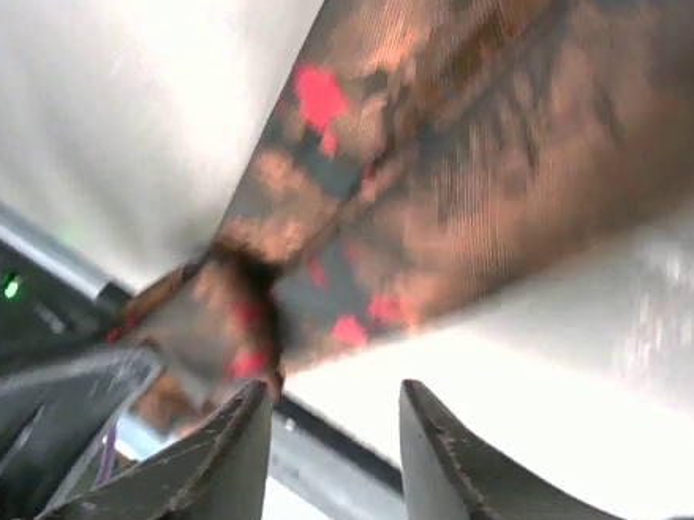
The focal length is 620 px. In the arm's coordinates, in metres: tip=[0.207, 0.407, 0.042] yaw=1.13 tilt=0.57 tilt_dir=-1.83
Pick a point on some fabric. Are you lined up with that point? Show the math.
Fabric: pixel (375, 195)
Where the gripper would land: (374, 334)
Error right in the picture ≈ -0.005 m
Error up in the picture ≈ 0.043 m
Picture right, in the arm's axes = (cos(yaw), sin(yaw)) = (cos(1.13), sin(1.13)) = (0.427, 0.904)
Picture up, in the arm's axes = (-sin(yaw), cos(yaw)) = (-0.904, 0.427)
Move = error right × picture right + error up × picture up = -0.005 × (0.427, 0.904) + 0.043 × (-0.904, 0.427) = (-0.041, 0.014) m
Target = tip + move = (0.207, 0.407) + (-0.041, 0.014) = (0.166, 0.421) m
Length of the move = √((-0.041)² + 0.014²) = 0.043 m
Lined up (within 0.02 m)? 0.043 ≥ 0.02, so no
